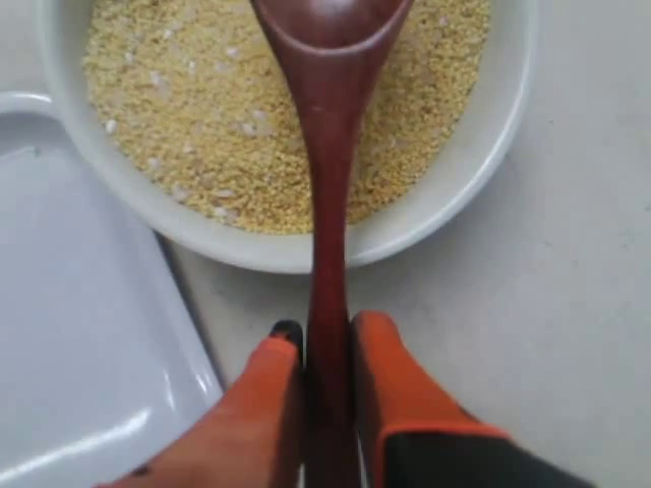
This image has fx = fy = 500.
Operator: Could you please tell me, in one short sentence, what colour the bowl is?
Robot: The bowl is white.
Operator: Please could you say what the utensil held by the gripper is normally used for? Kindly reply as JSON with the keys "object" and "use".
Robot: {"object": "spoon", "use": "scooping, stirring or eating food"}
Operator: What's the depth to the grain @ 193,111? A rough figure will do.
Robot: 6 inches.
Operator: In three-dimensional space, how far apart are the grain @ 193,111 and the spot at 509,195? A rough figure will do.
Robot: 5 inches.
Operator: Give an estimate of the distance between the spoon @ 328,154 and the spot at 631,387. A rough figure will do.
Robot: 7 inches.
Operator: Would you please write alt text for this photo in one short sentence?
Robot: A gripper holds a dark reddish-brown spoon over a white bowl of small yellow grains, beside a pale tray.
